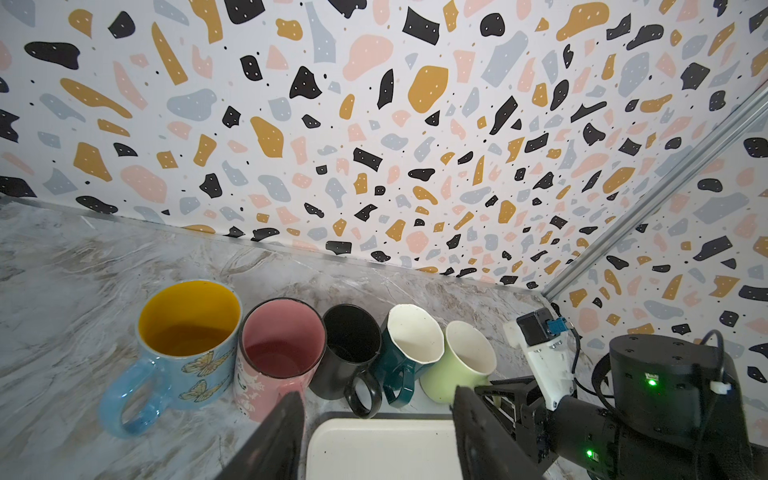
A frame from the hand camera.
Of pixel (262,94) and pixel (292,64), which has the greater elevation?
Pixel (292,64).
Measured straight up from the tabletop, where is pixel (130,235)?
0.0 cm.
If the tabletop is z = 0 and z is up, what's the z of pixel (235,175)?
10.7 cm.
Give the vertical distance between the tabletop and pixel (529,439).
14.8 cm.
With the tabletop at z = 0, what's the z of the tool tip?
28.5 cm.
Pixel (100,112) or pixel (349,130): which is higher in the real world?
Pixel (349,130).
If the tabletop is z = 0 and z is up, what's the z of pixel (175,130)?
15.3 cm.
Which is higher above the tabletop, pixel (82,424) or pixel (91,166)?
Pixel (91,166).
